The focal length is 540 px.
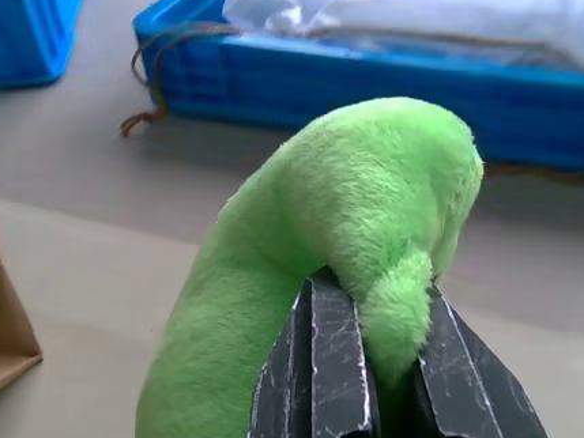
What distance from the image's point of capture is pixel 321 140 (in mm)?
98

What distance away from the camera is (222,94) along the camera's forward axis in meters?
0.38

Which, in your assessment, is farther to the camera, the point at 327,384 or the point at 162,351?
the point at 162,351

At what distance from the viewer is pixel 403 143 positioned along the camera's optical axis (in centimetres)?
9.3

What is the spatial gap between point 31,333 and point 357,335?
0.718 feet

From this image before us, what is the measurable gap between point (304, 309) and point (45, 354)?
216 millimetres

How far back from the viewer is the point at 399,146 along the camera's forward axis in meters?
0.09

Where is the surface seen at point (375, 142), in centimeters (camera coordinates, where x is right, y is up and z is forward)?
(1.4, 1.3, 9.3)

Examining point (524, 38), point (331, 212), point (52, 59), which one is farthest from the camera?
point (52, 59)

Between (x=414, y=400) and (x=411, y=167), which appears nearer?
(x=414, y=400)

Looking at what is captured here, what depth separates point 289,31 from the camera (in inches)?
14.95

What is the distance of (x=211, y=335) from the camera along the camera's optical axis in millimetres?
109

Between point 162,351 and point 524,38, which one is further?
point 524,38

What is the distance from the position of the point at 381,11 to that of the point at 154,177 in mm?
187

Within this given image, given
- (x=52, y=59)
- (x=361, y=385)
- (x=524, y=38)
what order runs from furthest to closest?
1. (x=52, y=59)
2. (x=524, y=38)
3. (x=361, y=385)

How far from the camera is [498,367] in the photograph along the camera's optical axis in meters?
0.07

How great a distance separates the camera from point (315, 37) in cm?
37.1

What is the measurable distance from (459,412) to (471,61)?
299 millimetres

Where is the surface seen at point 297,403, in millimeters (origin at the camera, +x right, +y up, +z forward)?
(1, -21, 62)

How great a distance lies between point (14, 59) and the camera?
446 millimetres

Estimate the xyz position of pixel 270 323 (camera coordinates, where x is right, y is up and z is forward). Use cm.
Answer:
(-0.4, -2.1, 10.7)

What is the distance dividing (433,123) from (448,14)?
11.10 inches

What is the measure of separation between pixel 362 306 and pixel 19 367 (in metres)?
0.22
